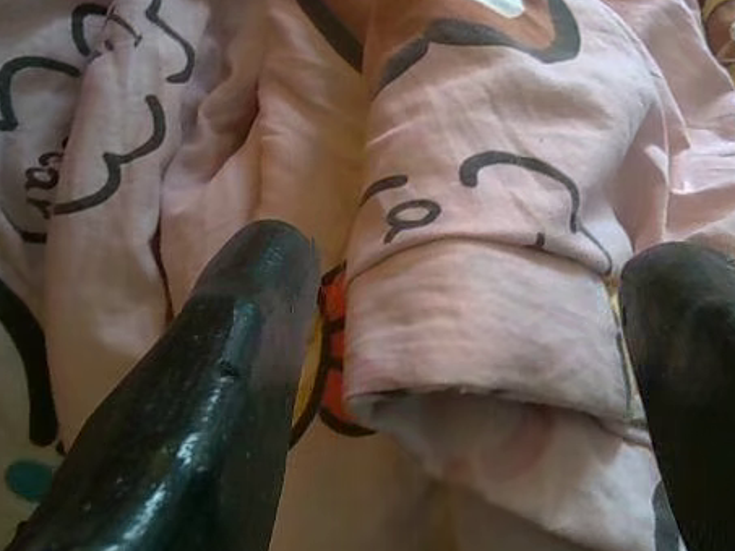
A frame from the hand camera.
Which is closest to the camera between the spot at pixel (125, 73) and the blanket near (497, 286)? The blanket near (497, 286) sits closer.
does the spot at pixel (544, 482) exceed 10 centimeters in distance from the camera Yep
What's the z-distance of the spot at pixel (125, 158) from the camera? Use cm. It's 24.5 centimeters away.
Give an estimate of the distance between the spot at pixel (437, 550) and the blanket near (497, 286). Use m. It comes to 0.106 meters.
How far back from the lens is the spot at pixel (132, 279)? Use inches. Around 9.4 inches.
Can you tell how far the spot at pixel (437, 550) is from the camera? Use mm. 214 millimeters or so.
